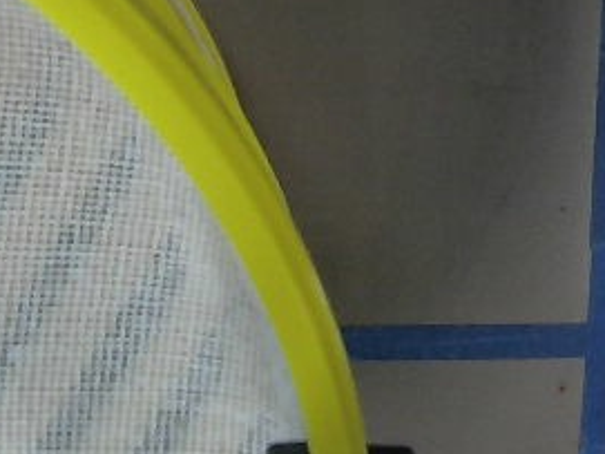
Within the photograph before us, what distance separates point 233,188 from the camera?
12.2cm

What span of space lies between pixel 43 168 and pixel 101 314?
2.5 cm

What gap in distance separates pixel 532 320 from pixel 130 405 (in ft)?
0.481

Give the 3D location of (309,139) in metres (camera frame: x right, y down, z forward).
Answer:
(0.002, -0.022, 0.265)

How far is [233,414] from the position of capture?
16.4 centimetres

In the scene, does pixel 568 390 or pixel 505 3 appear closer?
pixel 505 3

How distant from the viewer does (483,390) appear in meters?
0.288

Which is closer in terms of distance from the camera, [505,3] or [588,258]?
[505,3]

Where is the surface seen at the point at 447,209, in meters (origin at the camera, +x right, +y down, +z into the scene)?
(0.038, -0.005, 0.272)

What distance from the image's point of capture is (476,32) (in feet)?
0.852

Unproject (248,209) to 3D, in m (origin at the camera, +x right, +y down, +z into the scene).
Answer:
(-0.006, -0.002, 0.123)

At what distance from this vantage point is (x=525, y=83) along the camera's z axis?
26.4 cm

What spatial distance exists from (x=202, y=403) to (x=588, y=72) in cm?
14.9

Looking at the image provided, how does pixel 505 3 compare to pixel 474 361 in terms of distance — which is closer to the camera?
pixel 505 3

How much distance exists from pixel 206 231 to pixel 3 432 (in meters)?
0.048

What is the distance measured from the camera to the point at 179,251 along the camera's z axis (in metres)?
0.156

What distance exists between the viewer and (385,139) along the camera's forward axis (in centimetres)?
26.6

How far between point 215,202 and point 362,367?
0.167 meters

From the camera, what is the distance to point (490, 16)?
259 mm

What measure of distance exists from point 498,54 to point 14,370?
15.1 centimetres

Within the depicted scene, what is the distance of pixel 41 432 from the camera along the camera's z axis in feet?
0.546
